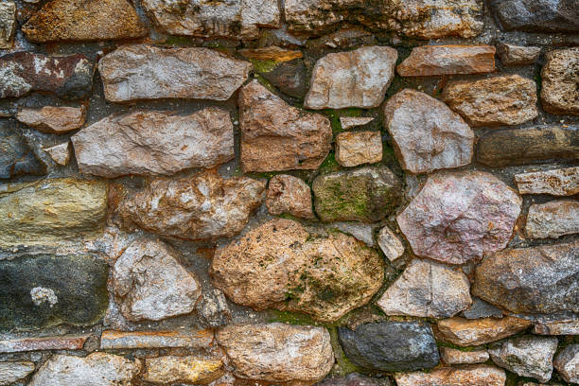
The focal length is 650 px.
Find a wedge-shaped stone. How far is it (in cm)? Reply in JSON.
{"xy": [170, 73], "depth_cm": 130.2}
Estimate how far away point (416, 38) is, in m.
1.338
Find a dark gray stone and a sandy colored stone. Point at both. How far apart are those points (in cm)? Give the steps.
Dark gray stone: pixel (391, 345), depth ≈ 140.2 cm
Sandy colored stone: pixel (298, 271), depth ≈ 137.2 cm
Gap across the image ≈ 25.8 cm
Depth gap = 140.2 − 137.2 = 3.0 cm
Distance = √(gap across the image² + depth gap²) = √(25.8² + 3.0²) = 26.0 cm
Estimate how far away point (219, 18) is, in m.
1.283
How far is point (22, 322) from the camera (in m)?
1.344
